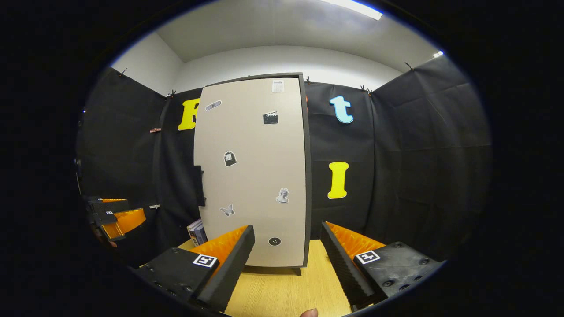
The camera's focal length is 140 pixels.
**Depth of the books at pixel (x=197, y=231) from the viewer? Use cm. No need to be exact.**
43 centimeters

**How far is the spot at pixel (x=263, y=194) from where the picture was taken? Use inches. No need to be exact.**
15 inches

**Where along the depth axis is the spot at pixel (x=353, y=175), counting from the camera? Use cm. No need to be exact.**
98 centimeters

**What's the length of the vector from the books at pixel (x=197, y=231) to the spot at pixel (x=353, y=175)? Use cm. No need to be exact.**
106 centimeters

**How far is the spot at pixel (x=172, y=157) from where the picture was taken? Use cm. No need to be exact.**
78 centimeters

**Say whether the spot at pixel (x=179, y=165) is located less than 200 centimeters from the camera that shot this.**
yes

